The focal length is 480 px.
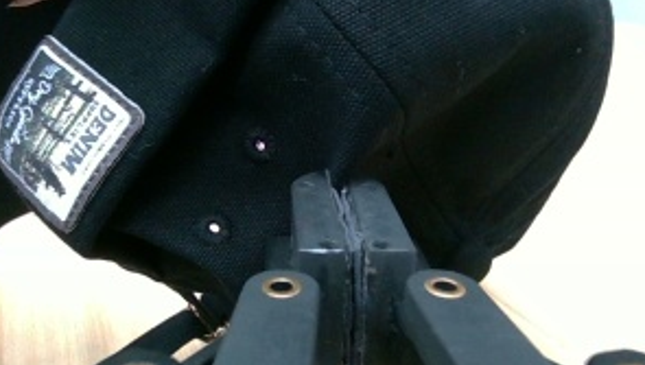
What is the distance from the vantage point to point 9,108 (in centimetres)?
11.8

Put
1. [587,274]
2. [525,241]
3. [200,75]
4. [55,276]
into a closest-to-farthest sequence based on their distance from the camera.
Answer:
[200,75] → [587,274] → [525,241] → [55,276]

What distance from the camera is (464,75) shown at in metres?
0.117

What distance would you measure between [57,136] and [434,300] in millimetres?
99

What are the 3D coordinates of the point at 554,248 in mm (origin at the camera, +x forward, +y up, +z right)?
(268, -36, 126)

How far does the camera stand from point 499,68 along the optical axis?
0.124 meters

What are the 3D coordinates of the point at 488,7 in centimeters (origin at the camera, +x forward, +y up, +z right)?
(11.3, 4.1, 3.9)

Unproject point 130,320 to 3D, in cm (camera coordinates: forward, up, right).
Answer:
(27.6, -8.2, -11.5)

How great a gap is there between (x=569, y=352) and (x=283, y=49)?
0.627ft

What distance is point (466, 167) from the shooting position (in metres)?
0.142

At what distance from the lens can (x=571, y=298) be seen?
23.9 centimetres

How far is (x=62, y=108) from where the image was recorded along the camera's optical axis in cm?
11.4

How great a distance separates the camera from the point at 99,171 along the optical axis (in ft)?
0.370

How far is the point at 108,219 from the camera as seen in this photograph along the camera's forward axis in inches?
4.73

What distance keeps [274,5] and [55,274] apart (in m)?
0.296

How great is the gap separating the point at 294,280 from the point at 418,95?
0.063m

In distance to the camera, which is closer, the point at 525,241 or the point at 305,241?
the point at 305,241

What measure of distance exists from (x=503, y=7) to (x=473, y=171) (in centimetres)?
4.8

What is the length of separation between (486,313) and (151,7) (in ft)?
0.316

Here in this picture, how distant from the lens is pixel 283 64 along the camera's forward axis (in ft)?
0.371

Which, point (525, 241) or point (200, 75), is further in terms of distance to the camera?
point (525, 241)

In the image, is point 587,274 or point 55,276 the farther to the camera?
point 55,276

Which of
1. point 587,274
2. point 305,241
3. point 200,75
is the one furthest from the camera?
point 587,274
